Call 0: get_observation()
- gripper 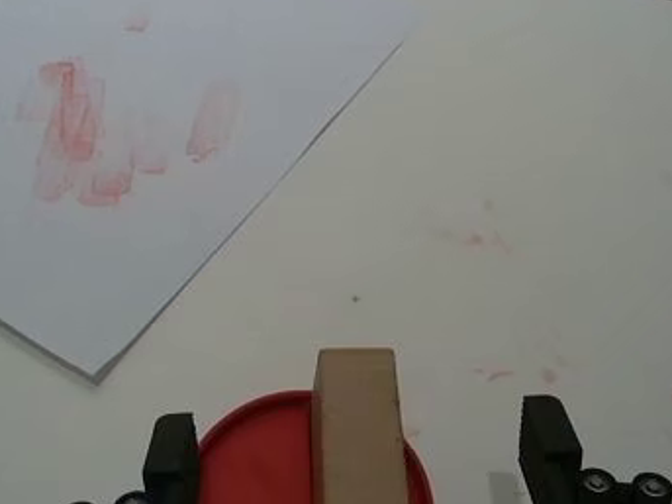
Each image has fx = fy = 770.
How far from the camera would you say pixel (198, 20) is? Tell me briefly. Roughly 0.30 m from the viewpoint.
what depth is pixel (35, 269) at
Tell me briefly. Roughly 0.24 m from the viewpoint.
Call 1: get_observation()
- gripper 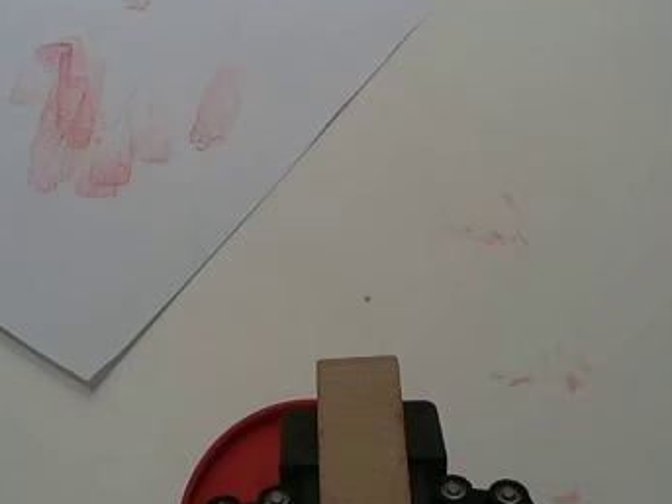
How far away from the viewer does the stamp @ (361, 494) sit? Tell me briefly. 0.14 m or so.
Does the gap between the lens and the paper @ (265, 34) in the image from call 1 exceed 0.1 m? yes
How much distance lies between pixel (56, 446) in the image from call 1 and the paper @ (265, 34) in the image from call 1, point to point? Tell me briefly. About 0.16 m, straight-line.
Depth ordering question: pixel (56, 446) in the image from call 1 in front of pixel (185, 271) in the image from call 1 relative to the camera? yes
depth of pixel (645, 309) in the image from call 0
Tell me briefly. 0.26 m from the camera.
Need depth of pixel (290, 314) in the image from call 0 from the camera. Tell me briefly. About 0.24 m.
